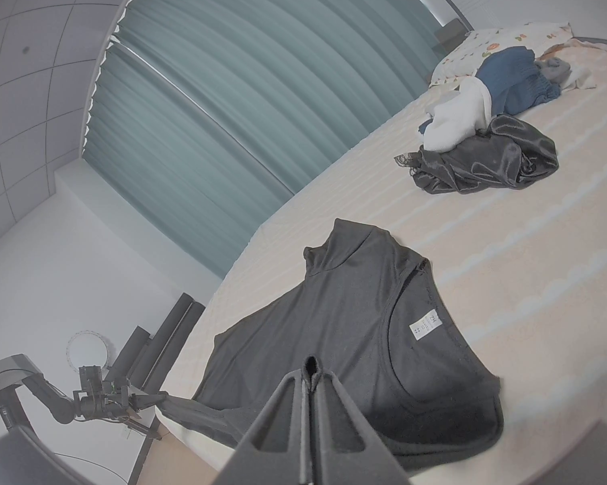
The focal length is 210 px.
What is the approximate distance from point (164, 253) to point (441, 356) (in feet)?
9.295

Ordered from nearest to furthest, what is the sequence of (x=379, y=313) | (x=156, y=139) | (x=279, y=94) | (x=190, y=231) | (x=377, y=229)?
(x=379, y=313) → (x=377, y=229) → (x=279, y=94) → (x=156, y=139) → (x=190, y=231)

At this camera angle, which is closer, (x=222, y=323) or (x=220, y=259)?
(x=222, y=323)

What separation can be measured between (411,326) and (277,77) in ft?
5.600

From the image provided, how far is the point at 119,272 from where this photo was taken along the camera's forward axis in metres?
1.866

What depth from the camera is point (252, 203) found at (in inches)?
76.91

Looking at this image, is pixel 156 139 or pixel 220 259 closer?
pixel 156 139

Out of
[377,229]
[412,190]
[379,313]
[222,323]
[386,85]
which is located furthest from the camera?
[386,85]

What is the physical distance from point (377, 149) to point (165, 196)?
223.0 centimetres

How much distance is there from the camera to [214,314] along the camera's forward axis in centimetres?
86.1

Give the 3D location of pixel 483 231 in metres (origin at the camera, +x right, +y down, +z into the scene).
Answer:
(0.216, -0.018, 0.203)

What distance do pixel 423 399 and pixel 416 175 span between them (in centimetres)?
37.0

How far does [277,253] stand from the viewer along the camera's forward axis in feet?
2.570

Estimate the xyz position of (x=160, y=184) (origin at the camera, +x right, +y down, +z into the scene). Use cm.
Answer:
(-154.3, -65.5, 197.1)

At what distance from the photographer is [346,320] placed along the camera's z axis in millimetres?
272

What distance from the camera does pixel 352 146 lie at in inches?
58.94

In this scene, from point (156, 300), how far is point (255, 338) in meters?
2.301

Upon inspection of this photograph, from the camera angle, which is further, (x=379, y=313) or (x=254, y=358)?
(x=254, y=358)

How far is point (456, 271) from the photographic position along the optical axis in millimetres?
201

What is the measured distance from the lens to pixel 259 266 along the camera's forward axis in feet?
2.786

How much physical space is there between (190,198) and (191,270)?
948 millimetres

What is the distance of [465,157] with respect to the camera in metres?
0.260

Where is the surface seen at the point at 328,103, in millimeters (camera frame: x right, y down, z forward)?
(177, -999, 1348)
